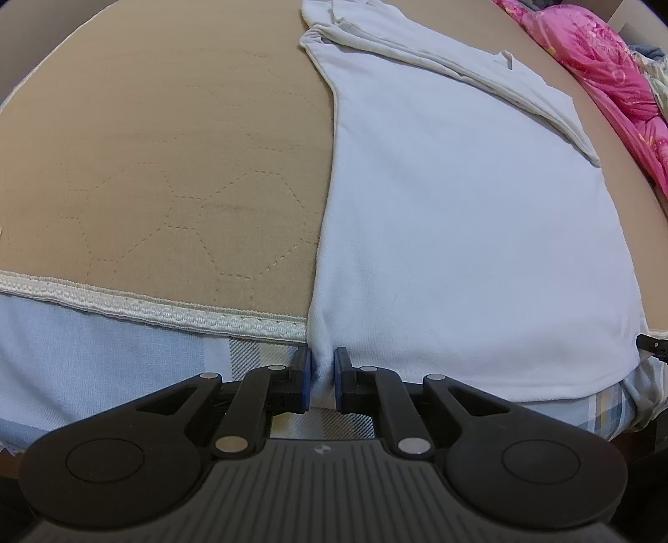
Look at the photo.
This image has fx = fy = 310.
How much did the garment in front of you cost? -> I can't tell what it cost from the picture.
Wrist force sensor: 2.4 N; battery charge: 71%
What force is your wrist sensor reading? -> My wrist force sensor reads 2.4 N.
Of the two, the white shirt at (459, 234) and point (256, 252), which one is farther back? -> the white shirt at (459, 234)
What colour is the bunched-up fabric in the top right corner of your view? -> Mostly bright pink.
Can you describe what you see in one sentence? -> A black two-fingered gripper is at the edge of a tan quilted surface with a white garment laid over it, and some pink fabric lies in the top right corner.
